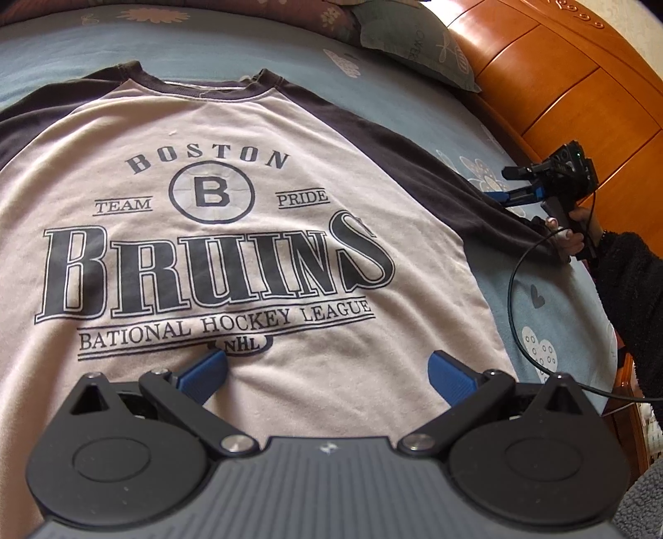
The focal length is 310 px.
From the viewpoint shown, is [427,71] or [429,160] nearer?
[429,160]

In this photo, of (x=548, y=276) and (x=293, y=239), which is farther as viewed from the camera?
(x=548, y=276)

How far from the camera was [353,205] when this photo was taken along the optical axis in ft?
0.816

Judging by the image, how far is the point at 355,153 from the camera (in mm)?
293

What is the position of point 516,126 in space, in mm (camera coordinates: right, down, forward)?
(556, -451, 703)

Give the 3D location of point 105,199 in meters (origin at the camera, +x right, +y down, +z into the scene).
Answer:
(-0.146, -0.052, 0.157)

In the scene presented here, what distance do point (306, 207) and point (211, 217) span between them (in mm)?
71

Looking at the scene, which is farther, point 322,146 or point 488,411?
point 322,146

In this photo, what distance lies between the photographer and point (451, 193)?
0.355m

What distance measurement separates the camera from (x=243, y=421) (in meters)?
0.131

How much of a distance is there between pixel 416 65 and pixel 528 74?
36.7cm

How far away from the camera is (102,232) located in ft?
0.477

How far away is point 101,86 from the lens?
19.2 centimetres

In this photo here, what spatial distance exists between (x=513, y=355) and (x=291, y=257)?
9.18 inches

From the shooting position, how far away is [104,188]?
6.31 inches

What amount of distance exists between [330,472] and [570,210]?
47.1 centimetres

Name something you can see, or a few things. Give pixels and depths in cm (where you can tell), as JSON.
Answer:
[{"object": "blue flowered bed sheet", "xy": [539, 298], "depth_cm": 34.4}, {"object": "black cable", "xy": [509, 296]}, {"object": "pillow", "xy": [414, 45], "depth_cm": 61.6}, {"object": "wooden headboard", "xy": [580, 83]}]

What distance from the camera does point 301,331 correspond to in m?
0.172
